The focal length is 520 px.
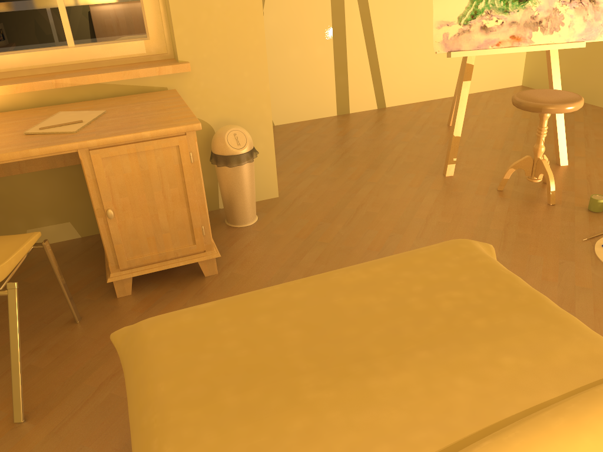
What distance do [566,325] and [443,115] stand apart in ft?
11.1

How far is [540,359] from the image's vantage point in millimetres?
1217

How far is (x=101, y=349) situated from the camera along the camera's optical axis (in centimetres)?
199

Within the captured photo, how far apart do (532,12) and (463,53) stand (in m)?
0.46

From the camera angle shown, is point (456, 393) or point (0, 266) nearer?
point (456, 393)

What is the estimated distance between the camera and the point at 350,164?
3.54 metres

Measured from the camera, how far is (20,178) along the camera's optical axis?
258 cm

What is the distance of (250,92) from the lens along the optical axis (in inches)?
111

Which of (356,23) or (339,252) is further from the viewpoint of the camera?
(356,23)

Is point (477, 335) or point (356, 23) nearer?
point (477, 335)

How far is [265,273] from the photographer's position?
2392 millimetres

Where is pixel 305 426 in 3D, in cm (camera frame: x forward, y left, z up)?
(109, -1, -42)

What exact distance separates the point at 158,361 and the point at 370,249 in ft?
4.73

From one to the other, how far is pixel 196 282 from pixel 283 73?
2.45 metres

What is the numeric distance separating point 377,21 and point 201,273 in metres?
2.95

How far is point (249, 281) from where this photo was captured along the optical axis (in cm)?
234

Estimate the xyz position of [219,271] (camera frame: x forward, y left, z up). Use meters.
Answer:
(2.44, 0.38, -0.21)

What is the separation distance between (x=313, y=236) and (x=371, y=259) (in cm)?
36

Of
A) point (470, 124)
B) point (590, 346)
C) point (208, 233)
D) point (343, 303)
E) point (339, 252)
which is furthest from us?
point (470, 124)

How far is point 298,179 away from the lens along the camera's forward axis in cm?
336

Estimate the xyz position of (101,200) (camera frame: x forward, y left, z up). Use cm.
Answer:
(208, 80, 10)

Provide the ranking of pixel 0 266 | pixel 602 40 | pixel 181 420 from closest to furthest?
pixel 181 420 → pixel 0 266 → pixel 602 40

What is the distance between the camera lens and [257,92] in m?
2.82
